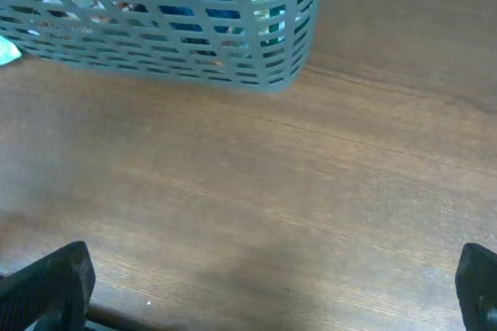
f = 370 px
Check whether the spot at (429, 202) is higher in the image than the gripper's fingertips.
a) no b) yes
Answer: b) yes
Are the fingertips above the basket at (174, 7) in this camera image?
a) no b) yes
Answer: a) no
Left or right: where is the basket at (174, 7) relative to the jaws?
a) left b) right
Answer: a) left
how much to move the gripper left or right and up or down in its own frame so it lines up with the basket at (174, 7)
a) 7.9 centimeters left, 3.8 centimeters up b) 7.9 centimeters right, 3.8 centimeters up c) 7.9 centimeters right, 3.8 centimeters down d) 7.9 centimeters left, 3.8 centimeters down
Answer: a) 7.9 centimeters left, 3.8 centimeters up
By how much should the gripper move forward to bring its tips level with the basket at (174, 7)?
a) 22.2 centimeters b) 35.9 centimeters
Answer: a) 22.2 centimeters
